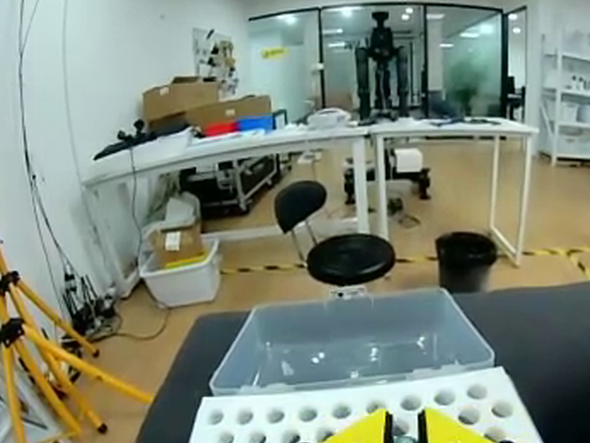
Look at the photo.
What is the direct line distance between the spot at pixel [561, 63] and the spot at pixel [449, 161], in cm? 198.0
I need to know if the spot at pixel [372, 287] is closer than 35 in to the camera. no
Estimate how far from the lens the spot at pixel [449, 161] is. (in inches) 154.7
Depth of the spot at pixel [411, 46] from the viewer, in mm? 4995
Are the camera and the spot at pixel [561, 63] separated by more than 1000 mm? yes
